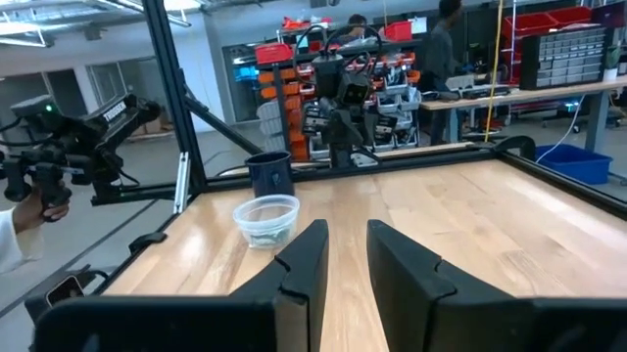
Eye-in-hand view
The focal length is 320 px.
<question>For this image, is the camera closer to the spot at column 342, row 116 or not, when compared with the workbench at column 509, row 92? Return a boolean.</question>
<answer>True</answer>
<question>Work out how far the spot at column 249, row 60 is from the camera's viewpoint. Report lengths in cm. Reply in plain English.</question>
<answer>The camera sees the spot at column 249, row 60 at a depth of 529.5 cm.</answer>
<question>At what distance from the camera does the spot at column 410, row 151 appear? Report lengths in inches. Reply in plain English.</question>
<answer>The spot at column 410, row 151 appears at a camera distance of 33.7 in.</answer>
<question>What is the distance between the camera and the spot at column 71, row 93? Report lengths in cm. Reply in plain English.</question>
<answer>Seen from the camera, the spot at column 71, row 93 lies at a depth of 505.2 cm.</answer>
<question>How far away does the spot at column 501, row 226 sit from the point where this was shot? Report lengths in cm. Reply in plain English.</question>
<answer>The camera is separated from the spot at column 501, row 226 by 46.1 cm.</answer>
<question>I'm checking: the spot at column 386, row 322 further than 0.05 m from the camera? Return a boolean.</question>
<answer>True</answer>
